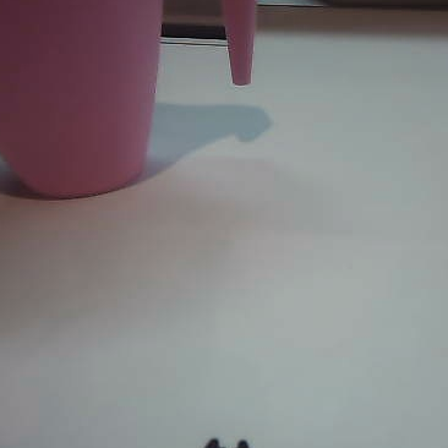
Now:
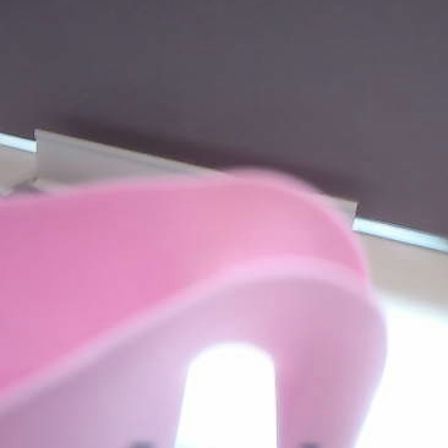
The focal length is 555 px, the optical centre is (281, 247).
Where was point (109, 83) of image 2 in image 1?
out of view
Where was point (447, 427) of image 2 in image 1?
[321, 73]
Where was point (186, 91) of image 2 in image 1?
out of view
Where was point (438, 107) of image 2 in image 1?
out of view
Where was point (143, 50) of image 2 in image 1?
out of view
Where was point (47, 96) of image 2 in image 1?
out of view
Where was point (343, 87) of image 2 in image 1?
out of view
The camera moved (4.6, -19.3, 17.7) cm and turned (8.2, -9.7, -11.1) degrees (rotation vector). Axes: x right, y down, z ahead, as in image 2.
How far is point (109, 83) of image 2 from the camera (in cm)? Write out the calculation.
In image 1: out of view, so can't triangulate
Depth ≈ 58.2 cm
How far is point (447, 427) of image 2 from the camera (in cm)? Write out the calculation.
In image 1: (321, 73)
Lens distortion: small
Without the rotation = (321, 73) rotated by (-8.2, 9.7, 11.1) degrees = (440, 173)
Shift in y = 173 - 427 = -254 px
Pixels from centre = 173 - 247 = -74 px
Depth = (focal length × move down - pixels from centre × move ahead) / shift = (555 × (-19.3) - (-74) × 17.7) / (-254) = (-10711.5 - (-1309.8)) / (-254) = -9401.7 / (-254) = 37.0 cm
